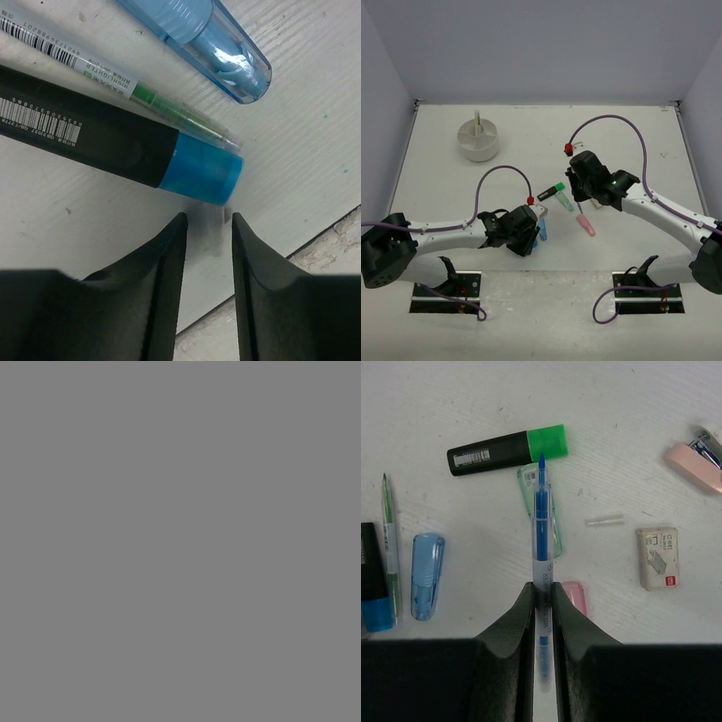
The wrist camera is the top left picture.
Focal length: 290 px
Moving straight along its axis, the tool tip reaches the level of the blue cap near (202, 168) after 0.7 cm.
Right now, the thin green pen near (89, 63) is 8.9 cm from the gripper tips.
